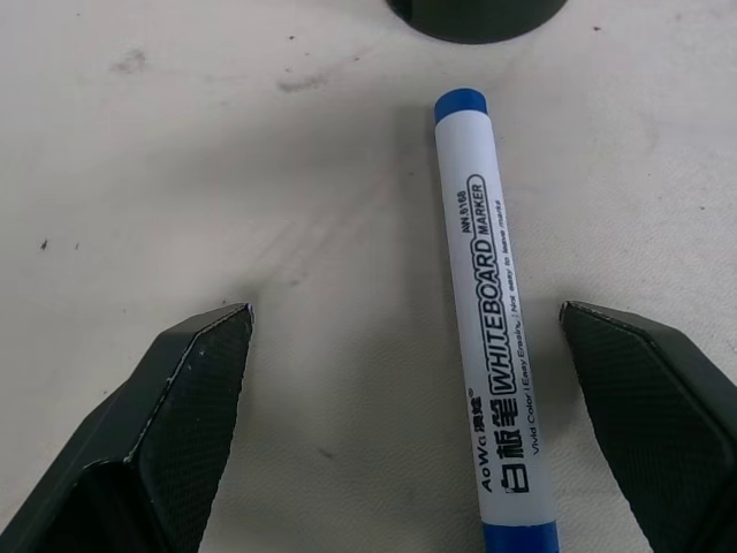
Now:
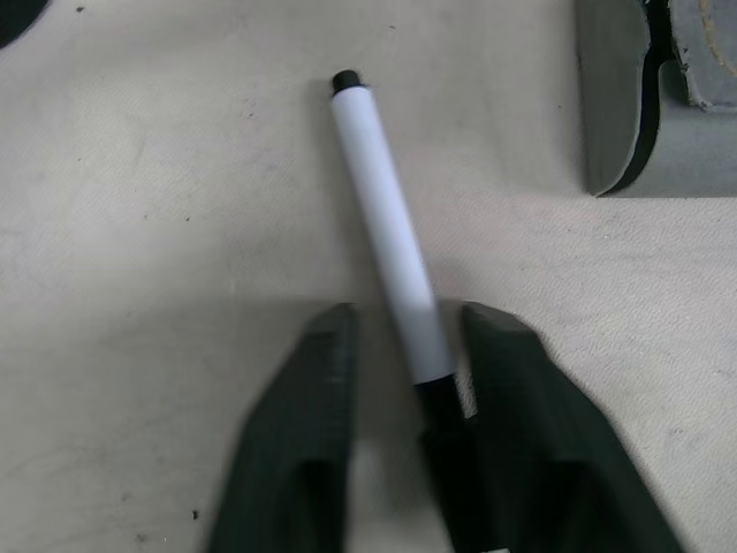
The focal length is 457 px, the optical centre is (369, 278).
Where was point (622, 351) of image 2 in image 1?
out of view
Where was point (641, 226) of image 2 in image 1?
out of view
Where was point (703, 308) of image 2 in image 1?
out of view
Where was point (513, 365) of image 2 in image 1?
on the gripper
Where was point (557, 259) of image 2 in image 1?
out of view
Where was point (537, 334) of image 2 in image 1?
on the gripper
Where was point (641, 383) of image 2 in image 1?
out of view
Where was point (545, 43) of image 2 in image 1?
out of view
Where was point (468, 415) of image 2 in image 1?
on the gripper
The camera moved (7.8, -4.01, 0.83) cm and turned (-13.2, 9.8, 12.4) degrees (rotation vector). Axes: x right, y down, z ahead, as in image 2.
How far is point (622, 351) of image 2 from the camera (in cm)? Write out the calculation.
Same point in image 1: out of view, so can't triangulate
Depth by eye ≈ 10.6 cm
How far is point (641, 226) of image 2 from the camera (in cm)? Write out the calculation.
Same point in image 1: out of view, so can't triangulate
Depth by eye ≈ 11.0 cm
